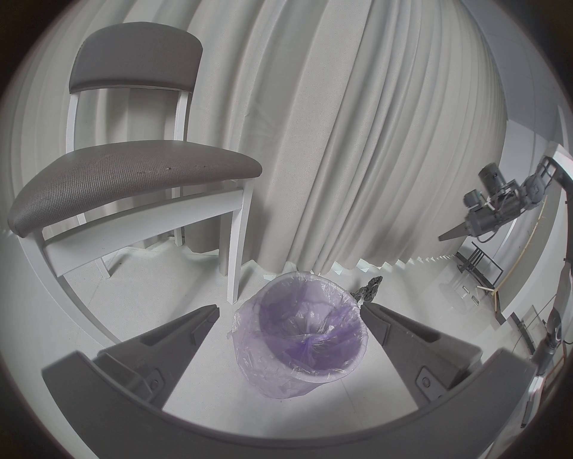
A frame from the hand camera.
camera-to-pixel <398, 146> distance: 19.3 inches
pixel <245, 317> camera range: 10.3 inches
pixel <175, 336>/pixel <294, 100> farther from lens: Pixel <294, 100>
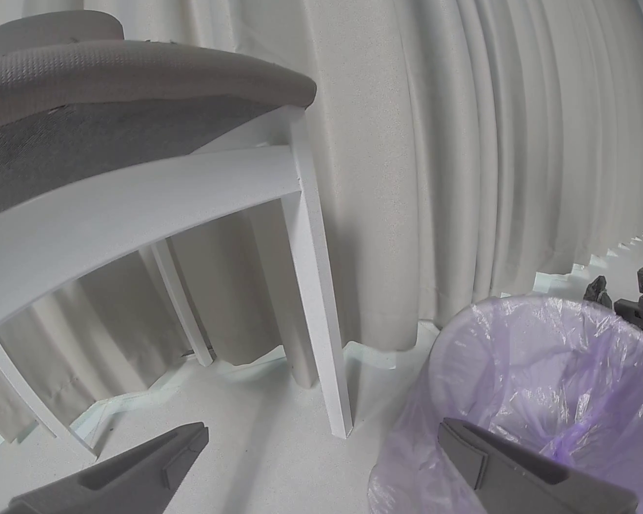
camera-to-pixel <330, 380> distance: 11.0 inches
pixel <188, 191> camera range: 4.9 inches
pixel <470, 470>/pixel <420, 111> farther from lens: Pixel <420, 111>
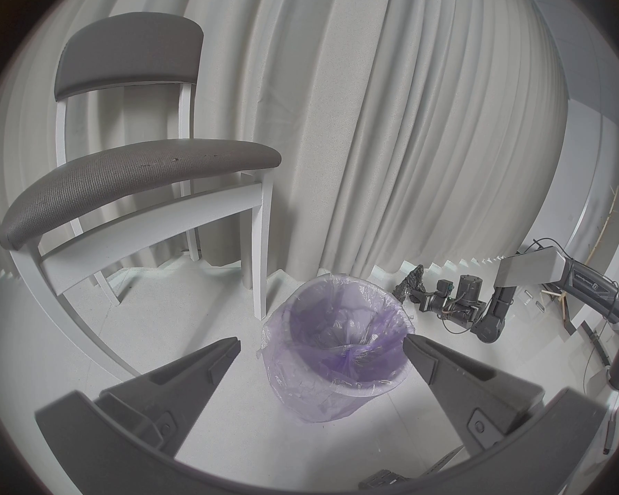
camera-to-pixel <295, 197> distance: 20.4 inches
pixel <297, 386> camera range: 8.0 inches
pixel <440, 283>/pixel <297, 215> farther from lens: Pixel <297, 215>
